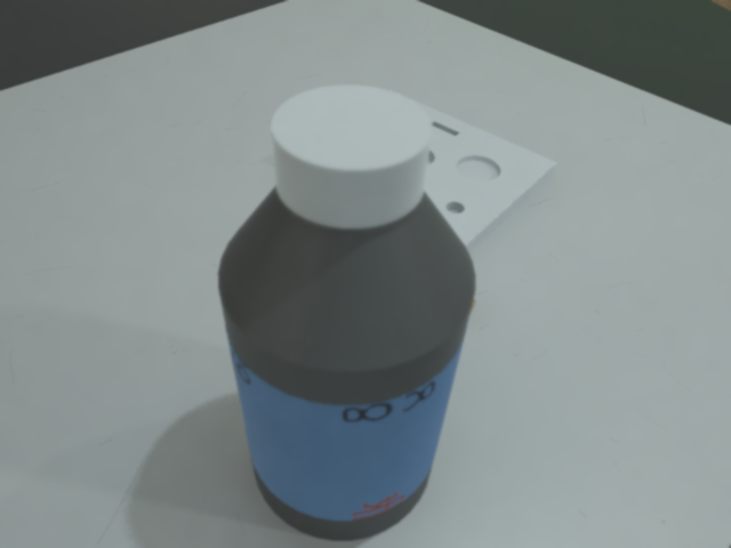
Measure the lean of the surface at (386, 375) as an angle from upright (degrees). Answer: 0
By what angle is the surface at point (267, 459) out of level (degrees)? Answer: 90
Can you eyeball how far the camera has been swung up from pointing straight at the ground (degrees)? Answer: 45
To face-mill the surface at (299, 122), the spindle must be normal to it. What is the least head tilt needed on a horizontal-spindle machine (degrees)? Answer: 90
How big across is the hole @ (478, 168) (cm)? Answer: 2.2
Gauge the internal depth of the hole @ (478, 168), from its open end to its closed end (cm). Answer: 0.3
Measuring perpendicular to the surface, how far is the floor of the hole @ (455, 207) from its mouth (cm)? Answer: 0.5
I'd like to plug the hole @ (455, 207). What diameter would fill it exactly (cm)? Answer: 0.9
